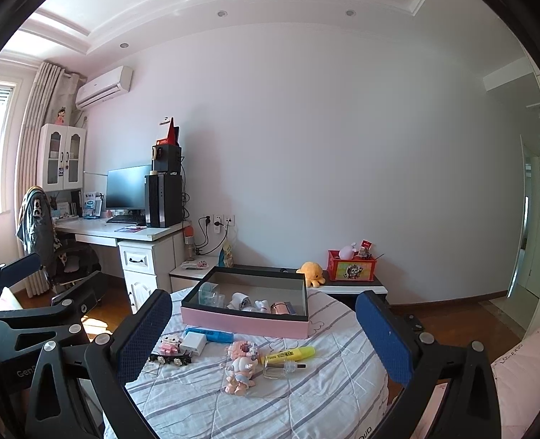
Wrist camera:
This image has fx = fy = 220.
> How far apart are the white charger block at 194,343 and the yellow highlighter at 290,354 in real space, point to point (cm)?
Close to 18.2 centimetres.
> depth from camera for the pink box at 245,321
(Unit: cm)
42.4 centimetres or so.
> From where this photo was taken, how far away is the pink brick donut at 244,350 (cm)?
I'd say 35.3 centimetres.
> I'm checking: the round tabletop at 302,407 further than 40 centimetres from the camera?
No.
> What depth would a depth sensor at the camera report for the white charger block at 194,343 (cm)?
Depth: 35.3 centimetres.
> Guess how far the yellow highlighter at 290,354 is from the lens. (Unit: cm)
34.9 centimetres.
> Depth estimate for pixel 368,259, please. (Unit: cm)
Around 146.3 centimetres.
